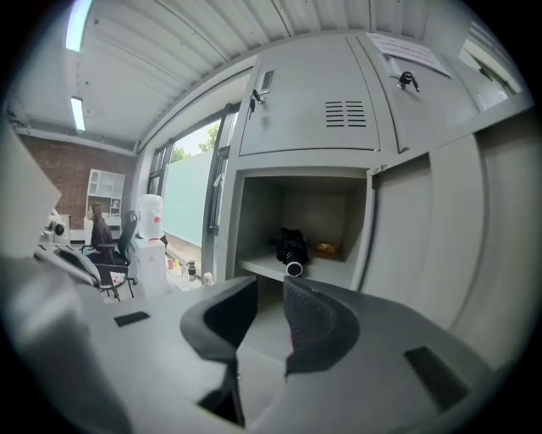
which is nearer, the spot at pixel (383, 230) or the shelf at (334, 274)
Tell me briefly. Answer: The nearer one is the spot at pixel (383, 230).
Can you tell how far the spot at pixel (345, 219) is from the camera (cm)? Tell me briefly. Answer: It's roughly 46.6cm from the lens.
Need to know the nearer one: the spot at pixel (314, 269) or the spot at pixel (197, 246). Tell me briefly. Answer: The spot at pixel (314, 269) is the nearer one.
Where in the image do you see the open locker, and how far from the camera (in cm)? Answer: (254, 212), 39.4cm
